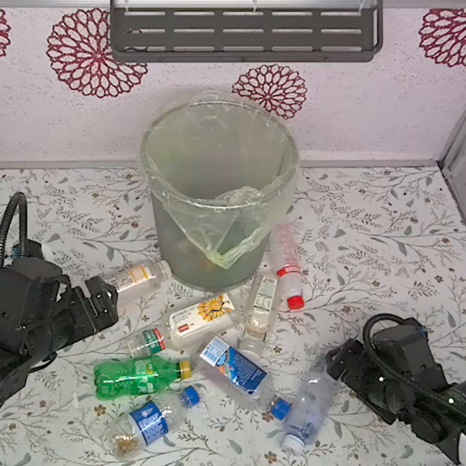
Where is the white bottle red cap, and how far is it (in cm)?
(284, 247), 102.0 cm
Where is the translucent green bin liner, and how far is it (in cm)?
(237, 161), 97.0 cm
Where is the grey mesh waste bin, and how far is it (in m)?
(220, 185), 0.809 m
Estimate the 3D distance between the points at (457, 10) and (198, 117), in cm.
53.8
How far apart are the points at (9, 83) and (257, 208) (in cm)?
63.1
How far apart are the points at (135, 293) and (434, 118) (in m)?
0.785
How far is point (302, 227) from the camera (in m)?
1.126
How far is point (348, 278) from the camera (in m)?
1.040
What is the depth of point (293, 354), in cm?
93.4
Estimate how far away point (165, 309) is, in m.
0.995
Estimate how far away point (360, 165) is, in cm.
125.1
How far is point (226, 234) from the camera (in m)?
0.825
